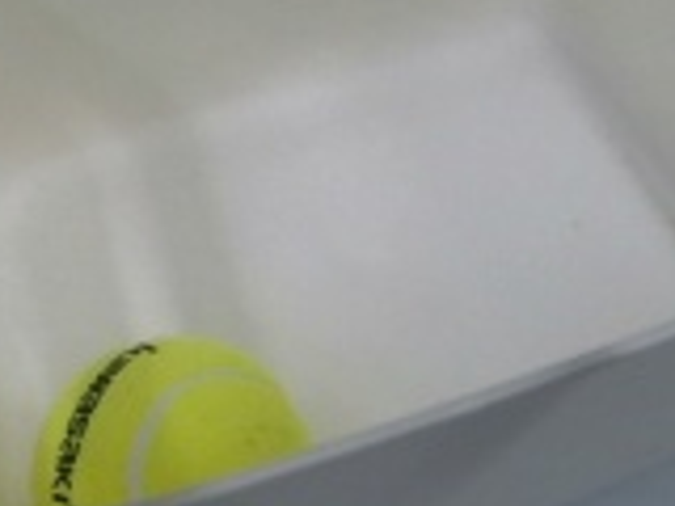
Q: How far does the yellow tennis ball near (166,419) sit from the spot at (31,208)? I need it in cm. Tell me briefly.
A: approx 12.5 centimetres
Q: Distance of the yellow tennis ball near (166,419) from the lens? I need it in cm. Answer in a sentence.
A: The yellow tennis ball near (166,419) sits about 19.7 centimetres away.
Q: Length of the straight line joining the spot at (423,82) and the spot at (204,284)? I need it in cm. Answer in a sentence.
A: That's roughly 11.4 centimetres.
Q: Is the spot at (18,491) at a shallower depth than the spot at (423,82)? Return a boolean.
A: true
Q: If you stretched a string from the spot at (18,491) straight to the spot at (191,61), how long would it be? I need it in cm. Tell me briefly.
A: Approximately 14.6 centimetres.
